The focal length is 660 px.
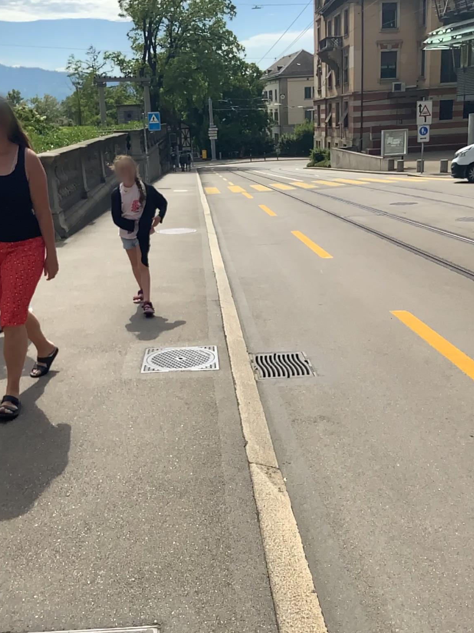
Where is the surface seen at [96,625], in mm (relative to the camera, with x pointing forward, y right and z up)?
(2010, -421, -924)

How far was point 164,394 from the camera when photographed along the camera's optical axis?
151 inches

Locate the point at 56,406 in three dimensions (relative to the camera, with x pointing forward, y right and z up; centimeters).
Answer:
(369, -101, -50)

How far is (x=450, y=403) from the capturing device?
3.75m

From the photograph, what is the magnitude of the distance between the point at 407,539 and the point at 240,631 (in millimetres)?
863

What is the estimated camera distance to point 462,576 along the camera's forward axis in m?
2.34

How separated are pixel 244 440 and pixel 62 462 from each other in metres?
0.85

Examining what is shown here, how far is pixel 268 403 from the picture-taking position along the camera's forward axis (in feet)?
13.0

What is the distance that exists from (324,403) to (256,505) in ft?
4.24

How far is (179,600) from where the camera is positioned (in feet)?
6.96

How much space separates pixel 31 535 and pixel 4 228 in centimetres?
177

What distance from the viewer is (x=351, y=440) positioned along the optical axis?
11.1 feet

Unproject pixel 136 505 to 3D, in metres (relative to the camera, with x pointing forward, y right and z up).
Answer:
(2.68, -0.40, -0.76)

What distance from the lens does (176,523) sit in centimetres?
255

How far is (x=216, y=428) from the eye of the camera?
11.1ft

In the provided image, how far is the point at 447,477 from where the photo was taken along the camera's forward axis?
298cm
